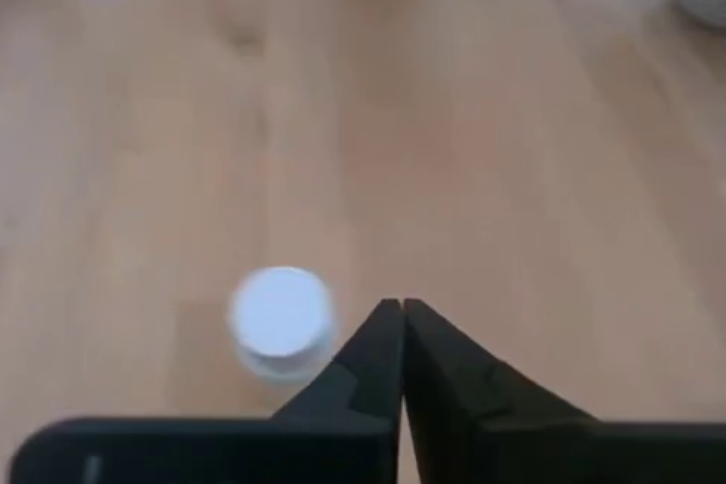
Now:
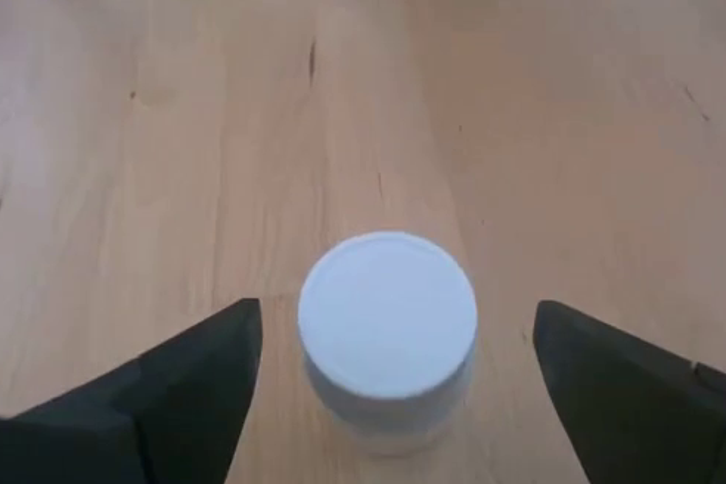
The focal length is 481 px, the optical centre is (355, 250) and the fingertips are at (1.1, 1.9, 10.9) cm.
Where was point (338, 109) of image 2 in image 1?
[277, 163]
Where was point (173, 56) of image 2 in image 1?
[150, 113]
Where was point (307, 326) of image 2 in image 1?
[238, 318]
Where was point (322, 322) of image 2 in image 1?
[249, 317]
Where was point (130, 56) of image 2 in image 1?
[115, 111]
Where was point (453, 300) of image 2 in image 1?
[310, 309]
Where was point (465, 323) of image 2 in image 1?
[317, 320]
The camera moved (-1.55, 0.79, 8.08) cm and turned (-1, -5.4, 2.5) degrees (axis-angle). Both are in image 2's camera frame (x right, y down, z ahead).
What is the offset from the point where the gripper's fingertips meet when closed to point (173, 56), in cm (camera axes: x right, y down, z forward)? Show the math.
In image 1: (150, 113)
Lens distortion: small
Corrected for the turn = (150, 113) rotated by (1, 5.4, -2.5) degrees = (195, 117)
Shift in y = 117 - 56 = 61 px
Pixels from centre = 117 - 250 = -133 px
Depth = (focal length · move down - pixels from centre · move ahead) / shift = (481 · 0.79 - (-133) · 8.08) / 61 = (379.99 - (-1074.64)) / 61 = 1454.63 / 61 = 23.8 cm
Right of the camera = (x - centre x) · depth / focal length = (173 - 355) · 23.8 / 481 = -9.0 cm
Down from the camera = (y - centre y) · depth / focal length = (56 - 250) · 23.8 / 481 = -9.6 cm
Offset = (right, down, depth) - fingertips = (-9.0, -9.6, 23.8) - (1.1, 1.9, 10.9) = (-10.1, -11.5, 12.9) cm
Would closing now pinch that exact spot? no
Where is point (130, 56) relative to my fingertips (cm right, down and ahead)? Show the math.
In image 1: (115, 111)
Lens distortion: small
Corrected for the turn = (115, 111) rotated by (1, 5.4, -2.5) degrees = (163, 117)
Shift in y = 117 - 56 = 61 px
Pixels from centre = 117 - 250 = -133 px
Depth = (focal length · move down - pixels from centre · move ahead) / shift = (481 · 0.79 - (-133) · 8.08) / 61 = (379.99 - (-1074.64)) / 61 = 1454.63 / 61 = 23.8 cm
Right of the camera = (x - centre x) · depth / focal length = (130 - 355) · 23.8 / 481 = -11.1 cm
Down from the camera = (y - centre y) · depth / focal length = (56 - 250) · 23.8 / 481 = -9.6 cm
Offset = (right, down, depth) - fingertips = (-11.1, -9.6, 23.8) - (1.1, 1.9, 10.9) = (-12.2, -11.5, 12.9) cm
Would closing now pinch that exact spot? no
